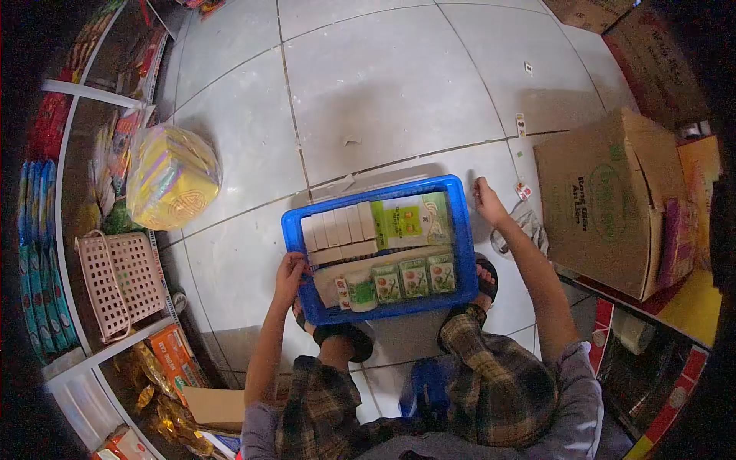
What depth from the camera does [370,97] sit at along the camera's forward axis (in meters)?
0.505

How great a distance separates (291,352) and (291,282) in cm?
30.4

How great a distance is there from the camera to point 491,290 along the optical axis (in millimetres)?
478

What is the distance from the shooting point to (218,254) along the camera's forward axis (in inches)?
23.38

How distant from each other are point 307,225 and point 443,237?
0.290 meters

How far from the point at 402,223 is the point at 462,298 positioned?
0.207m

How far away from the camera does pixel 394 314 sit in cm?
50.4

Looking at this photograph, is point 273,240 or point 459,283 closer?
point 459,283

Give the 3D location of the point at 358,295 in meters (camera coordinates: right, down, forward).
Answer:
(-0.028, 0.133, 0.494)

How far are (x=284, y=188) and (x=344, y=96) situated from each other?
27.7cm

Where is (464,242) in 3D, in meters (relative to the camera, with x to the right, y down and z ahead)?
(0.184, 0.017, 0.438)

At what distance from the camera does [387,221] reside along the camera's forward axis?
502 millimetres

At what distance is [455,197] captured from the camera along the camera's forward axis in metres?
0.429

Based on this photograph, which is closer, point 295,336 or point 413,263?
point 413,263

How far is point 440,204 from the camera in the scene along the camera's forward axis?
1.481 ft

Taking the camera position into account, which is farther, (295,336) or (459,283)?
(295,336)

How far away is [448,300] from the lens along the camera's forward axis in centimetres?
47.3

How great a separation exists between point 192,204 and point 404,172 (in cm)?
56.5

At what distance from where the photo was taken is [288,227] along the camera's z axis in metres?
0.478

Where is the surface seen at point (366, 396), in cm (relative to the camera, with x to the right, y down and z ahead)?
(-1.5, 49.6, 58.8)

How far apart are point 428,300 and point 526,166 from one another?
1.333 ft
